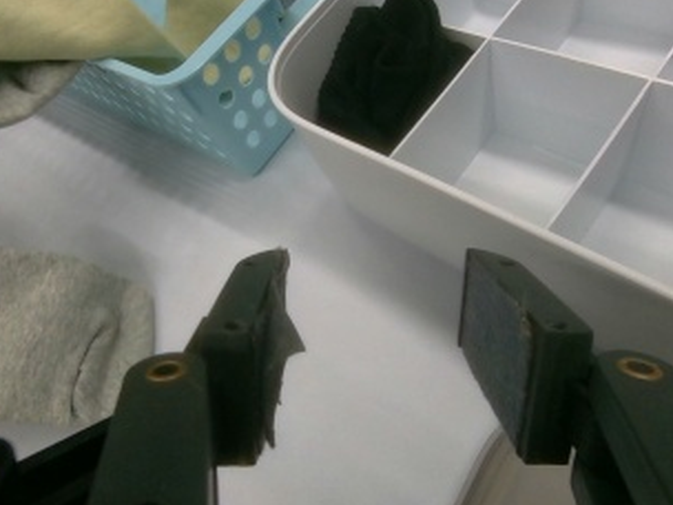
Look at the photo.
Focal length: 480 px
(1) Tell which is farther away: the black sock at pixel 390,60 or the point at 497,308.
Solution: The black sock at pixel 390,60.
(2) How much more distant from the viewpoint is the point at 375,302 than the point at 620,138?
Solution: 4.8 cm.
(3) Tell me whether the point at 315,182 is closer to the camera than the point at 461,408. (yes/no)
Solution: No.
(4) i need the depth for the point at 215,178
Solution: 28.4 cm.
(5) Camera distance of the point at 273,472?
Solution: 19.5 cm.
(6) What's the straight distance from the point at 497,308 over to the black sock at pixel 390,60?
Solution: 13.5 cm.
(7) The point at 273,472 and the point at 315,182: distance?
Solution: 14.2 cm.
